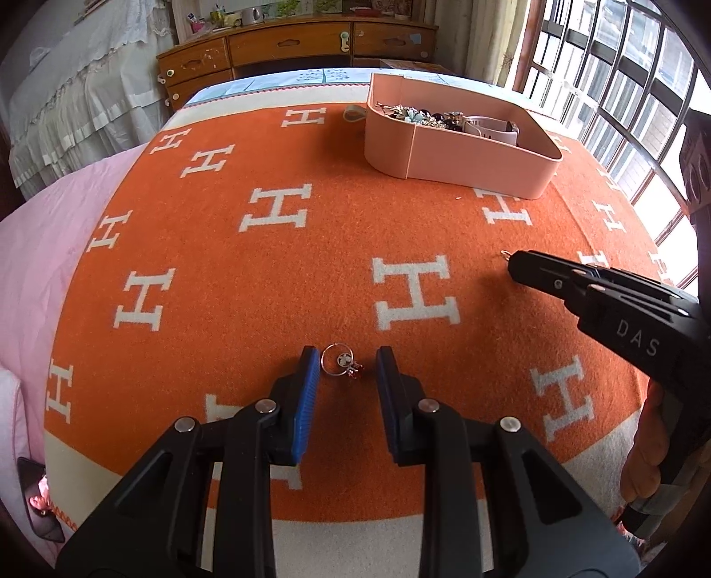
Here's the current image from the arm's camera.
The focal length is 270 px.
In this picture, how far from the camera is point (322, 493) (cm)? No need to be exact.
10 cm

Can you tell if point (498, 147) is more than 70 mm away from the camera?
Yes

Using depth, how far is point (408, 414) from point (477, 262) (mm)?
118 mm

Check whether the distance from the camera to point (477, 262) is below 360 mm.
Yes

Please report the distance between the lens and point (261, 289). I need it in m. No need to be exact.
0.15 m

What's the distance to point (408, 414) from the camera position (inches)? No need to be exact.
3 in

